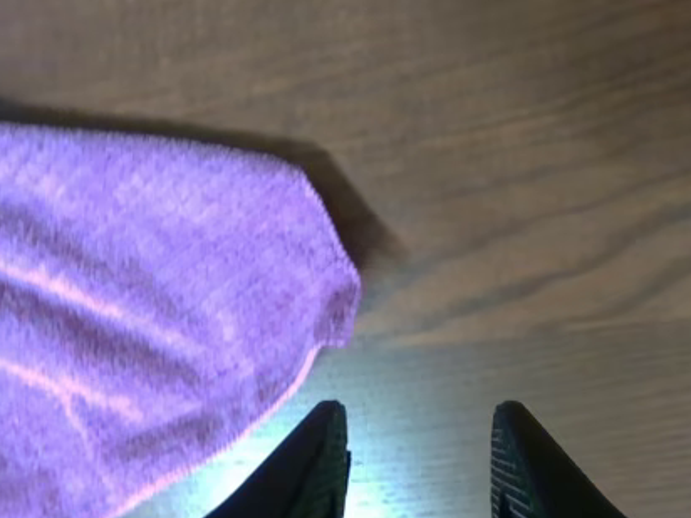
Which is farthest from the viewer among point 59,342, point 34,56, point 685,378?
point 34,56

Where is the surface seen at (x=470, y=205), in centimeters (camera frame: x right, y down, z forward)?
(5.3, -2.2, 22.2)

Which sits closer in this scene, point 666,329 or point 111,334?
point 666,329

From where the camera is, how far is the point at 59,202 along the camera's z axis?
0.788 ft

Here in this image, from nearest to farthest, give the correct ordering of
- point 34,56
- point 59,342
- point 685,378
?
point 685,378 → point 59,342 → point 34,56

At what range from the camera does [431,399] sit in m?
0.231

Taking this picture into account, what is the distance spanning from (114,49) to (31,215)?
0.080 metres

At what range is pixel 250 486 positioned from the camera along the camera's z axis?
0.219 feet

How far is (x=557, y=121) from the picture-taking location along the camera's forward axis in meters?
0.212

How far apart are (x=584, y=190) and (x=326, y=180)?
10.8cm

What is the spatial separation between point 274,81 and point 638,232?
0.542 feet

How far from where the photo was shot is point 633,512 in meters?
0.216

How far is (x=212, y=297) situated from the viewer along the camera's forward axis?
23.6 cm

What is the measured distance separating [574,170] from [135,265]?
0.607 feet

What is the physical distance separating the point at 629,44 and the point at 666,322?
0.114m

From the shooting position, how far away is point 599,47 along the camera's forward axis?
0.207m

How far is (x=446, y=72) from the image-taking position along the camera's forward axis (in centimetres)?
22.1

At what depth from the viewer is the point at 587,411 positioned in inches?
8.56

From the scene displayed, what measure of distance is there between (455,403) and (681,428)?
9.4cm

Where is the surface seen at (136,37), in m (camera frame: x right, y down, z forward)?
(-0.090, -0.097, 0.249)

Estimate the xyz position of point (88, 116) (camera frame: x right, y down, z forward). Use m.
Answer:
(-0.113, -0.064, 0.256)

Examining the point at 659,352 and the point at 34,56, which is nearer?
the point at 659,352
